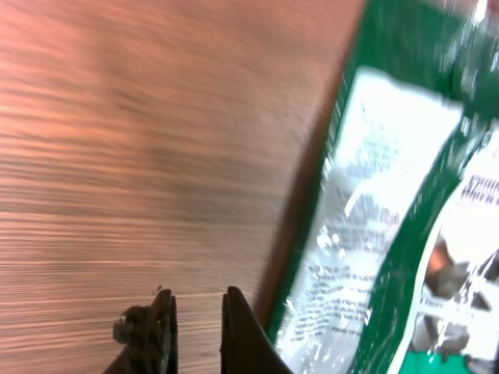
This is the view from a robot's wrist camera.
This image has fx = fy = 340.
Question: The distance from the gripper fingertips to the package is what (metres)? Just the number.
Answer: 0.143

